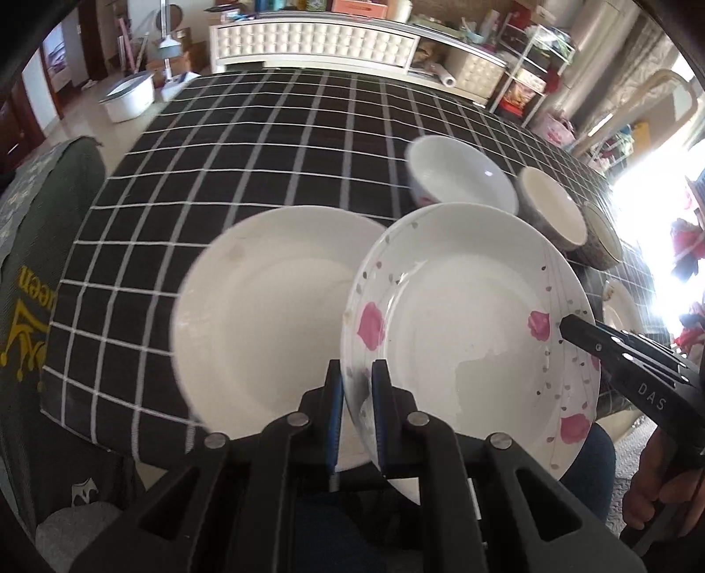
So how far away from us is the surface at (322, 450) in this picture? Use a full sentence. The depth at the surface at (322, 450) is 0.068 m.
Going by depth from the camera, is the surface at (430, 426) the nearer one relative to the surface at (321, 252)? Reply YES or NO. YES
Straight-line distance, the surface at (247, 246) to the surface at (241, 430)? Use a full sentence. The estimated distance from the surface at (241, 430) to the surface at (247, 246) is 0.121 m.
